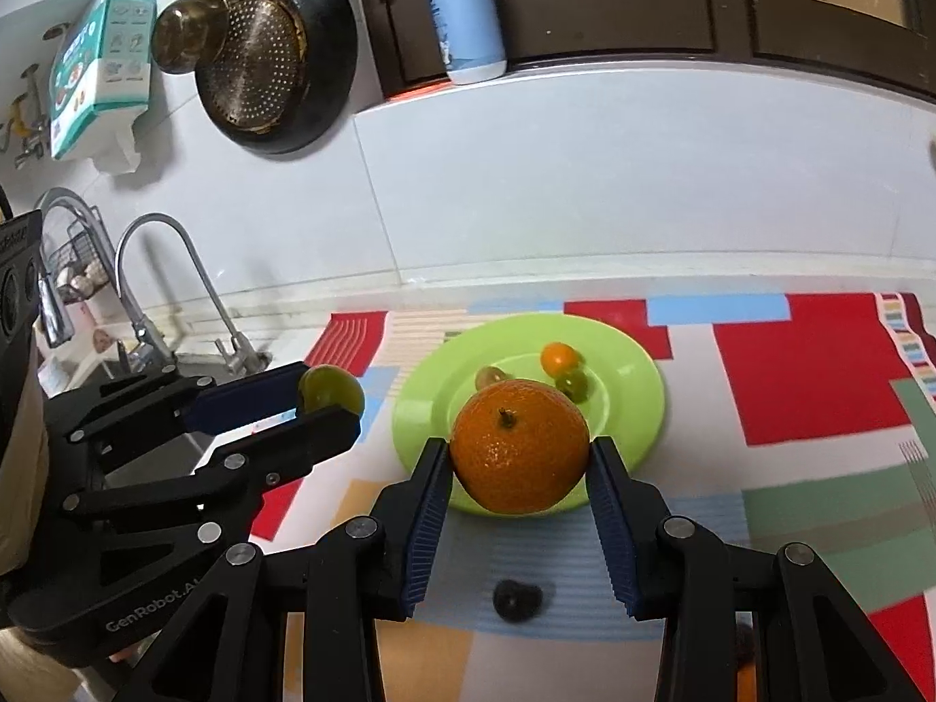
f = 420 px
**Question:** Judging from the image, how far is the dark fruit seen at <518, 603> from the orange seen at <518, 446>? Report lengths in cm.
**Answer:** Around 15.0 cm.

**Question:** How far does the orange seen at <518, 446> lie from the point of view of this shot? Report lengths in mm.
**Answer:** 103 mm.

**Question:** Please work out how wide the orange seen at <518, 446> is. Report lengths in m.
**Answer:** About 0.037 m, judging by the image.

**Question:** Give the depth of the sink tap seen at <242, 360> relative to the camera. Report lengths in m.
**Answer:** 0.453 m.

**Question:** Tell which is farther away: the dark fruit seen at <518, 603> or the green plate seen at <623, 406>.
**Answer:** The farther one is the green plate.

